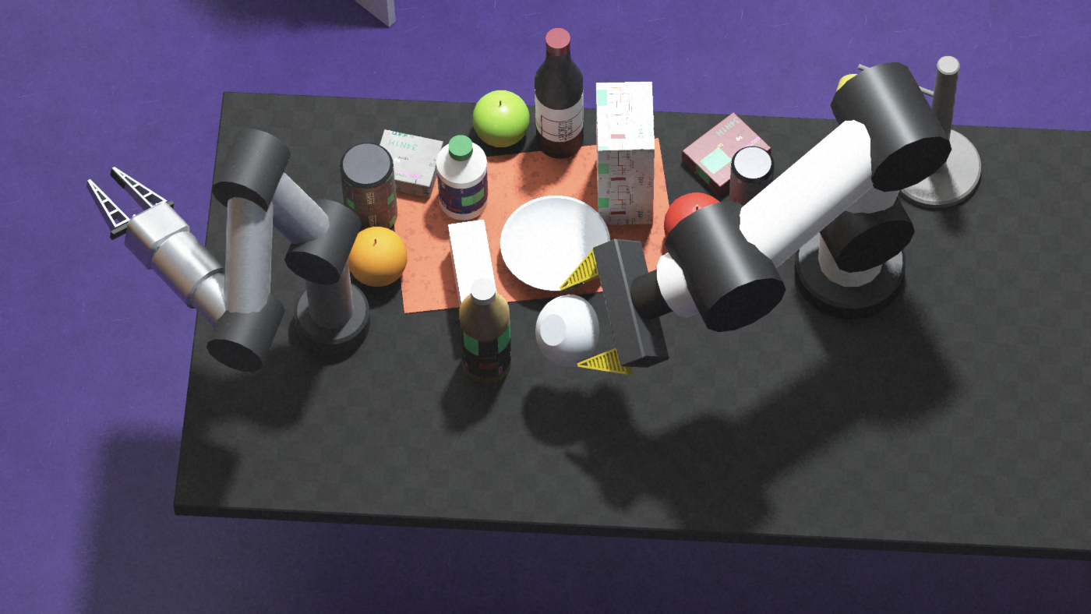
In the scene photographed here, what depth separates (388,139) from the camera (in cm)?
510.4

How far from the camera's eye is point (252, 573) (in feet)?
18.218

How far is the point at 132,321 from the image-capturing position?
5752 millimetres

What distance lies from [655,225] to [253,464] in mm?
593

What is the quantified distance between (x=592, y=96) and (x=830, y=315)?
102.4 cm

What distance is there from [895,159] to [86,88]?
1.650 meters

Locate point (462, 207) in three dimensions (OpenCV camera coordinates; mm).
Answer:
(-103, -124, 5049)

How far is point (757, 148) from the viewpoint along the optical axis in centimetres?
496.7

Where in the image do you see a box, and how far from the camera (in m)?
[625, 153], 4.921 m

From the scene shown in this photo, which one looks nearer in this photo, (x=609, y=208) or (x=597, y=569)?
(x=609, y=208)

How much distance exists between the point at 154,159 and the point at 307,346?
0.976 metres

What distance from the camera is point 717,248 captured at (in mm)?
4673

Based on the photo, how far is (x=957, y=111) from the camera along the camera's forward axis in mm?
5907

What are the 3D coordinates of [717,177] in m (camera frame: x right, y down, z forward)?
(0.215, -0.163, 5.074)

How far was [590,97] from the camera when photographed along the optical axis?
5927 millimetres

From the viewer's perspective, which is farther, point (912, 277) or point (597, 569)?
point (597, 569)

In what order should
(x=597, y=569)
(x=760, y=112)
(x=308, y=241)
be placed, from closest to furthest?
(x=308, y=241) → (x=597, y=569) → (x=760, y=112)

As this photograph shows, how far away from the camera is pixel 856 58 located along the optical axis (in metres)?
5.954
